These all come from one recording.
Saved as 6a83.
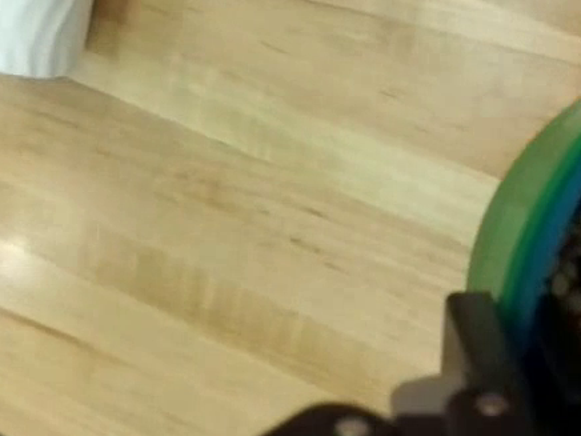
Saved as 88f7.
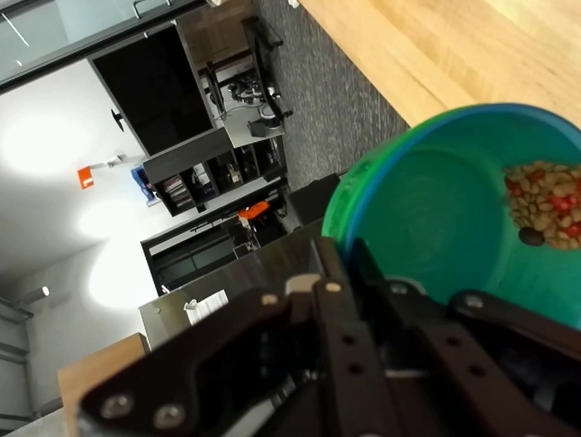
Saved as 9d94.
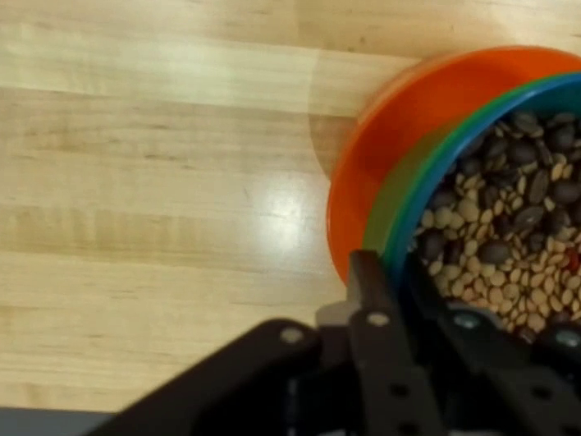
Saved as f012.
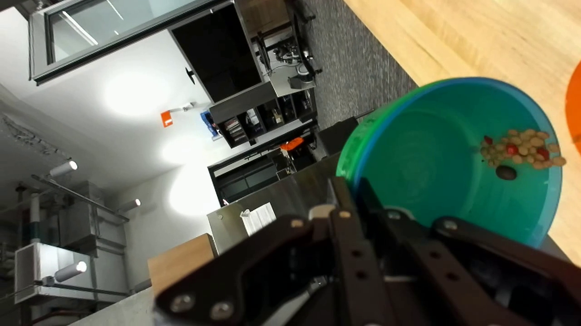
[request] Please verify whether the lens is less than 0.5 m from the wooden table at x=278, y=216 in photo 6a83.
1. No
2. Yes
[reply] 2. Yes
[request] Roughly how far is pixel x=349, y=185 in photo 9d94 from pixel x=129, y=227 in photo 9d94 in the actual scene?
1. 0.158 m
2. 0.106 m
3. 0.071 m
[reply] 2. 0.106 m
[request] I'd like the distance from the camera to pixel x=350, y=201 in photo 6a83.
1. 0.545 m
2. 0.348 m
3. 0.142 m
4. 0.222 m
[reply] 2. 0.348 m
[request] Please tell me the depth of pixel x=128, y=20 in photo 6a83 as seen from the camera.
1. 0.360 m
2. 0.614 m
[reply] 1. 0.360 m
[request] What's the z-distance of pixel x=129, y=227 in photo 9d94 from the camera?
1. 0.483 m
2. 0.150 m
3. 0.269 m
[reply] 3. 0.269 m
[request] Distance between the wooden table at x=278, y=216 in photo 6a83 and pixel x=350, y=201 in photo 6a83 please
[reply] 0.029 m
